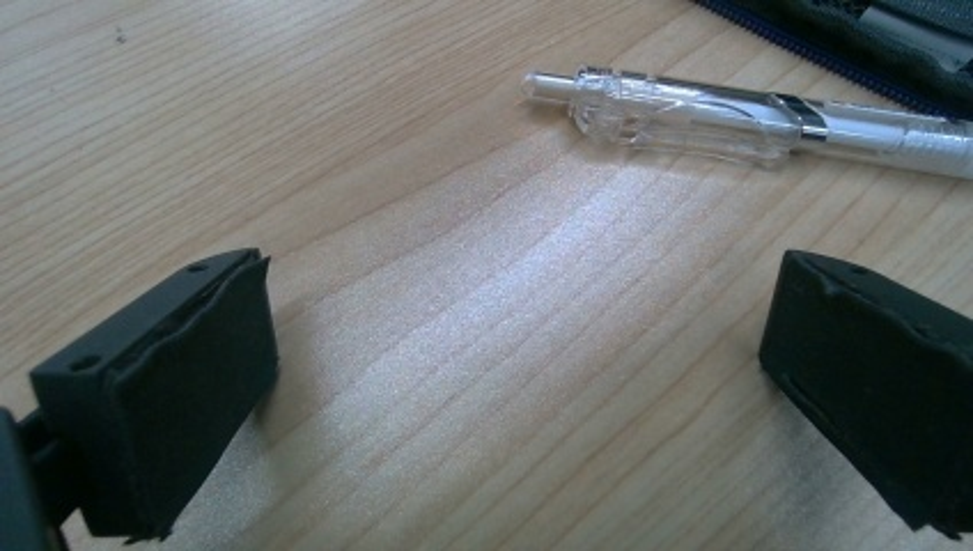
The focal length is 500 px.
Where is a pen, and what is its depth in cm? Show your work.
Pixel: (636, 109)
Edges: (743, 160), (753, 92)
Size in pixels = √((753 − 743)² + (160 − 92)²) = 69 px
Actual size ≈ 1.5 cm
Depth = focal length × actual size ÷ size in pixels = 500 × 1.5 ÷ 69 = 10.9 cm
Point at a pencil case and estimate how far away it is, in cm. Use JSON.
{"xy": [893, 42], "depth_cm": 12.1}
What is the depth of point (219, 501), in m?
0.087
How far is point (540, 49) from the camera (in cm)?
12.8
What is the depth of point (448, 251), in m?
0.106
